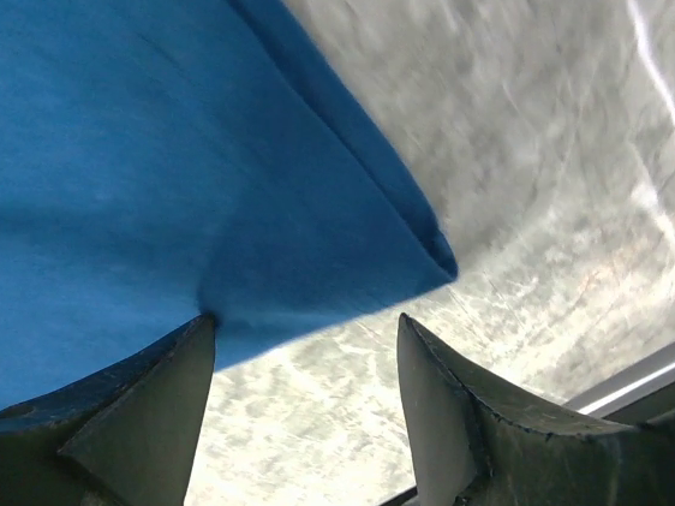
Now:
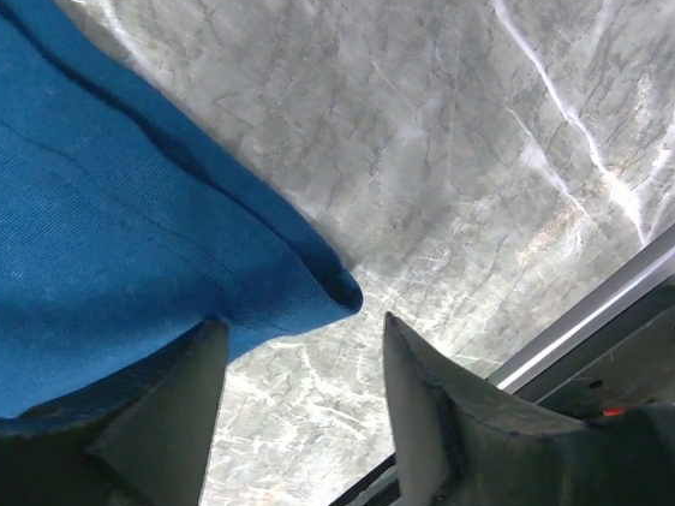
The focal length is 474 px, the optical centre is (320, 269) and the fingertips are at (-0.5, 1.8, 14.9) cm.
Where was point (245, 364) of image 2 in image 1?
[312, 362]
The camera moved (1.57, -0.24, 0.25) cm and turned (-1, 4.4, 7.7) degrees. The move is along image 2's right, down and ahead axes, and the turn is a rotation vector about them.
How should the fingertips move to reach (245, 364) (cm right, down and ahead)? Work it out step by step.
Match in image 1: (312, 362)
Lens distortion: small
Corrected for the turn = (312, 362) rotated by (1, -4.4, -7.7) degrees = (288, 356)
Shift in x = 288 - 245 = 43 px
Pixels from centre = 288 - 320 = -32 px
Depth = (focal length · move right - pixels from centre · move ahead) / shift = (474 · 1.57 - (-32) · 0.25) / 43 = (744.18 - (-8)) / 43 = 752.18 / 43 = 17.5 cm
Right of the camera = (x - centre x) · depth / focal length = (245 - 320) · 17.5 / 474 = -2.8 cm
Down from the camera = (y - centre y) · depth / focal length = (364 - 269) · 17.5 / 474 = 3.5 cm
Offset = (right, down, depth) - fingertips = (-2.8, 3.5, 17.5) - (-0.5, 1.8, 14.9) = (-2.3, 1.7, 2.6) cm
Would the fingertips close on that exact spot? no
